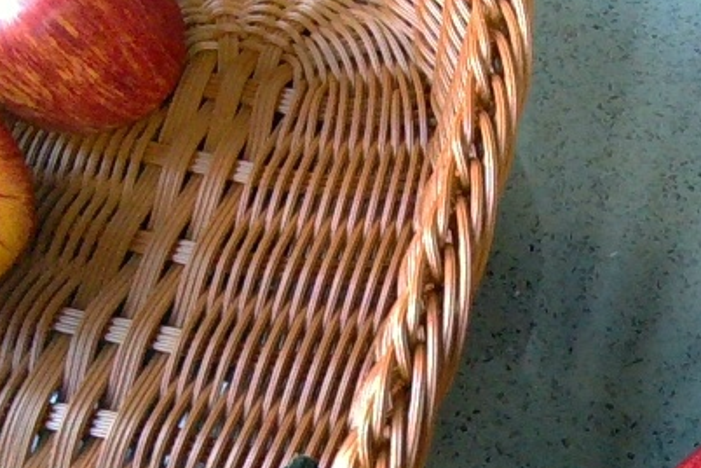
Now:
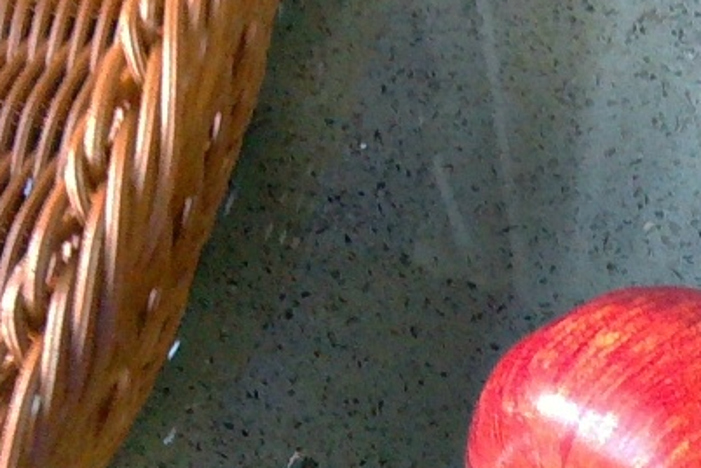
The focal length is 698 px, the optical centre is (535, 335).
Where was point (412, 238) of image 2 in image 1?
[560, 367]
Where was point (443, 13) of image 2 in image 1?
[577, 189]
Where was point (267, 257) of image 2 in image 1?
hidden
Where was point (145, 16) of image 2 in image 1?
[441, 231]
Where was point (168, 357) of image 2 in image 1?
hidden
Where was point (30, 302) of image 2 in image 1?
[376, 434]
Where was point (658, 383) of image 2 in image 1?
out of view
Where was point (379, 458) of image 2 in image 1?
out of view
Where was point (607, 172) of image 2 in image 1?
out of view
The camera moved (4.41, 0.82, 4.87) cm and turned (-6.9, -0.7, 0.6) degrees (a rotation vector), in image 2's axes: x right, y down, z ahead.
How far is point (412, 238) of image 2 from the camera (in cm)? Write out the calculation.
Match in image 1: (560, 367)
Lens distortion: small
Corrected for the turn = (560, 367) rotated by (6.9, 0.7, -0.6) degrees = (568, 283)
Shift in x = 568 - 412 = 156 px
Pixels from centre = 568 - 535 = 33 px
Depth = (focal length * move right - pixels from centre * move ahead) / shift = (698 * 4.41 - 33 * 4.87) / 156 = (3078.18 - 160.71) / 156 = 2917.47 / 156 = 18.7 cm
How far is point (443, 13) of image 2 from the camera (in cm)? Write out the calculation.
Match in image 1: (577, 189)
Lens distortion: small
Corrected for the turn = (577, 189) rotated by (6.9, 0.7, -0.6) degrees = (585, 98)
Shift in x = 585 - 443 = 142 px
Pixels from centre = 585 - 535 = 50 px
Depth = (focal length * move right - pixels from centre * move ahead) / shift = (698 * 4.41 - 50 * 4.87) / 142 = (3078.18 - 243.5) / 142 = 2834.68 / 142 = 20.0 cm
